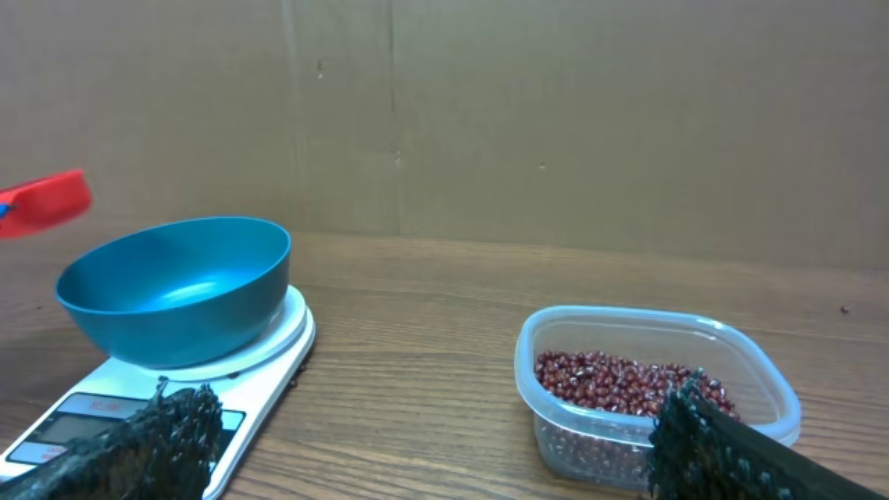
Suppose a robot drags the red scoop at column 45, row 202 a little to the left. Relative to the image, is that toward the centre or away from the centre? away from the centre
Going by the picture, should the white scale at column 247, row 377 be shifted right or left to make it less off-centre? right
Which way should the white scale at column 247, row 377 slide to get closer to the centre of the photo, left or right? right
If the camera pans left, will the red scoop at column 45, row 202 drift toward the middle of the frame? yes
